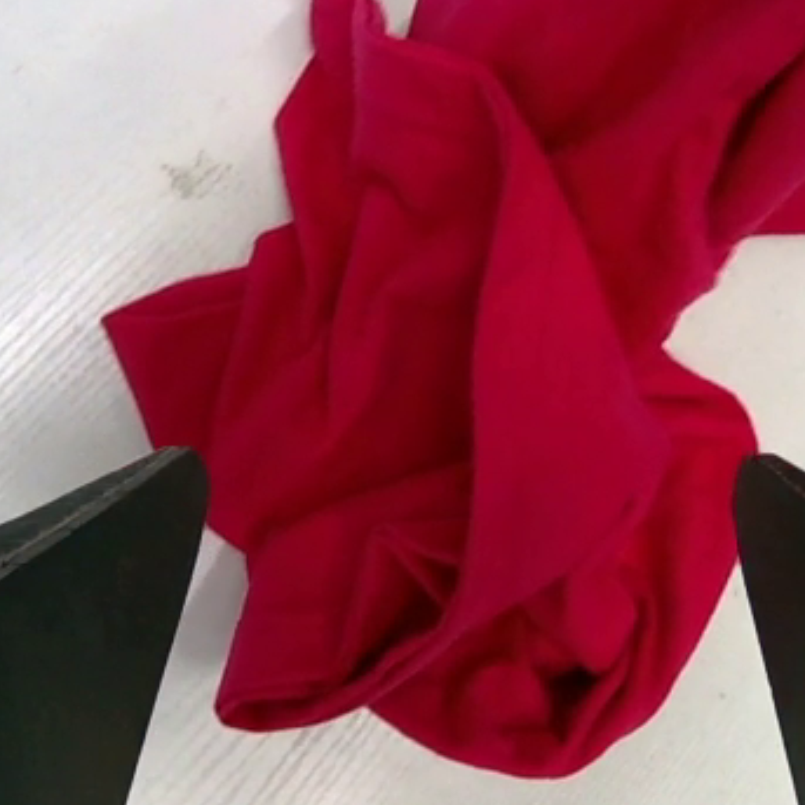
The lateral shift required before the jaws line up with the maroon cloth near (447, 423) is 1 cm to the left.
